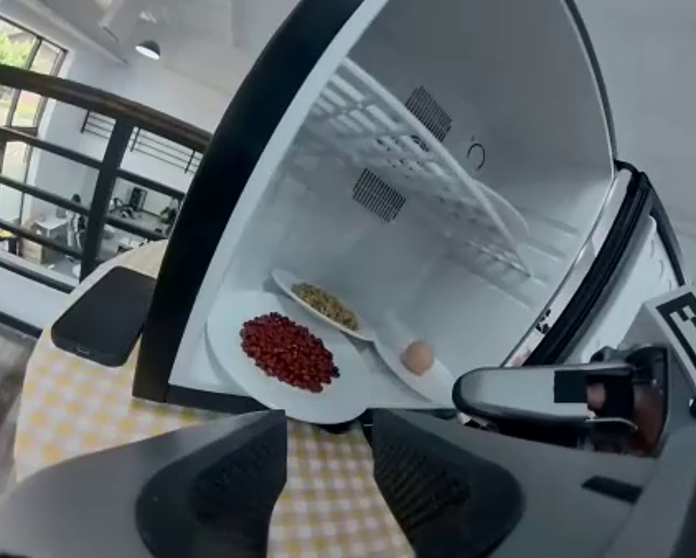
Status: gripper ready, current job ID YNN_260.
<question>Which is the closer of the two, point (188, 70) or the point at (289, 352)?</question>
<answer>the point at (289, 352)</answer>
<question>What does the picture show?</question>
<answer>A gripper faces an open mini fridge holding plates of food, set on a checkered tablecloth.</answer>
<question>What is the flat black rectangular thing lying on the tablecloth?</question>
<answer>It looks like a smartphone.</answer>
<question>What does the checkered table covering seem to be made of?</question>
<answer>It seems to be made of fabric.</answer>
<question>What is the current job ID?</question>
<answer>YNN_260</answer>
